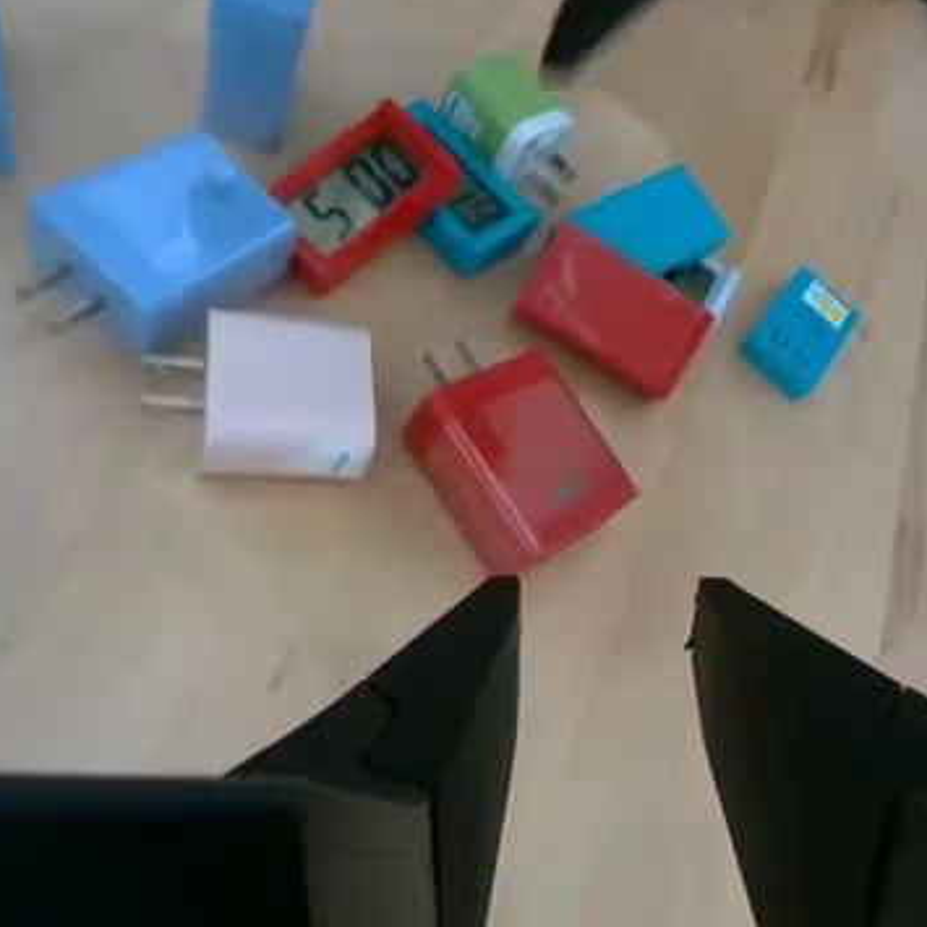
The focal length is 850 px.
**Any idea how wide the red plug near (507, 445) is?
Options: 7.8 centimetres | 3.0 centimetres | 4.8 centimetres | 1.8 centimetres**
4.8 centimetres

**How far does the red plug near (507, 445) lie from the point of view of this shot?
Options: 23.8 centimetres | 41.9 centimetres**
23.8 centimetres

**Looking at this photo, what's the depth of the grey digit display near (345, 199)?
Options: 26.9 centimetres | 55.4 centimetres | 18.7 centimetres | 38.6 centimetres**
26.9 centimetres

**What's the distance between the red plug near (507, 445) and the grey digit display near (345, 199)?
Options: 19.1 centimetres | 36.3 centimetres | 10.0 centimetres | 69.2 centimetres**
10.0 centimetres

